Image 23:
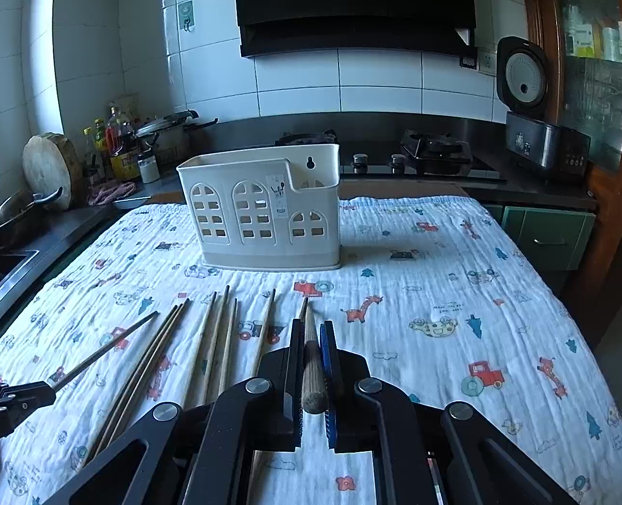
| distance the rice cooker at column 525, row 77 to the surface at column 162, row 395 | 134.5cm |
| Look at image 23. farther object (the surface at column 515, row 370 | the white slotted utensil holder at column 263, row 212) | the white slotted utensil holder at column 263, row 212 |
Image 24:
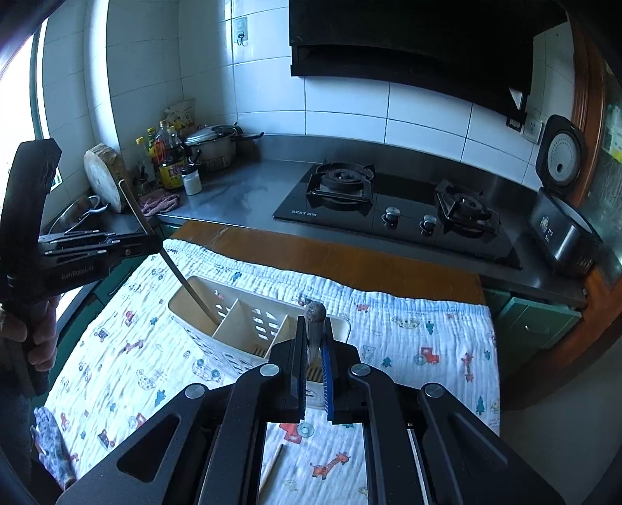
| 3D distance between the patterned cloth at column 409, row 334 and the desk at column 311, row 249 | 27.9cm |
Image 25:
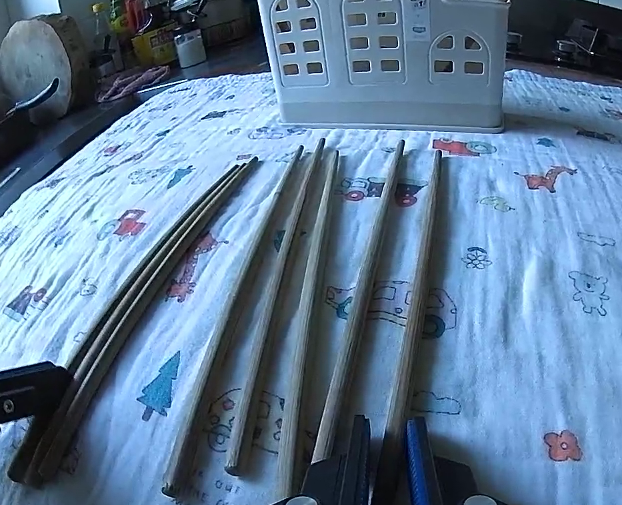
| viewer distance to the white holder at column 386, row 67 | 29.2cm |
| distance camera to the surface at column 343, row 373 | 14.0cm |
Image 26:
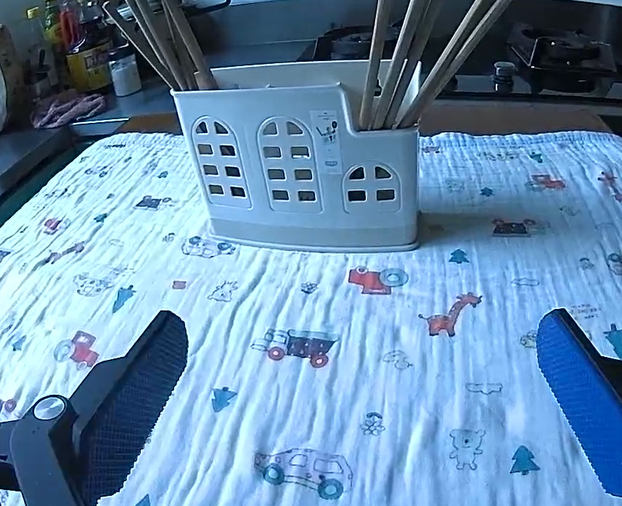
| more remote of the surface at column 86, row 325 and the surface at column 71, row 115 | the surface at column 71, row 115 |
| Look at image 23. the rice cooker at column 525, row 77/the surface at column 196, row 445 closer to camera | the surface at column 196, row 445 |
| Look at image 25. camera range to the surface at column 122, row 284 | 20.8cm |
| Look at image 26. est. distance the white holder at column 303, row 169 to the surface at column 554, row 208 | 24.7cm |
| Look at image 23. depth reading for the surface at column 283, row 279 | 36.3cm |
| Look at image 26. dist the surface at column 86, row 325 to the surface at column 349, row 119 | 26.8cm |
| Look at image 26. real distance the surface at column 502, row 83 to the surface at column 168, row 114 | 60.8cm |
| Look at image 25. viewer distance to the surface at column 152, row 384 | 15.8cm |
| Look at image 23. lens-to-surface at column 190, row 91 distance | 107.3cm |
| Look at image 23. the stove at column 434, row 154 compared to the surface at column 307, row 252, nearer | the surface at column 307, row 252 |
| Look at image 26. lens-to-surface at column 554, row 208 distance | 38.6cm |
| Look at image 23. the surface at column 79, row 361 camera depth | 24.4cm |
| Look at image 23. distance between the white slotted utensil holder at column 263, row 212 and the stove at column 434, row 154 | 72.6cm |
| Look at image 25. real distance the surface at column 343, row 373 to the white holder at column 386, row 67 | 24.5cm |
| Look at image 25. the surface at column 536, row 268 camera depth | 16.7cm |
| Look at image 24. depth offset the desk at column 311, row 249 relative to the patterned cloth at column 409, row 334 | 17.0cm |
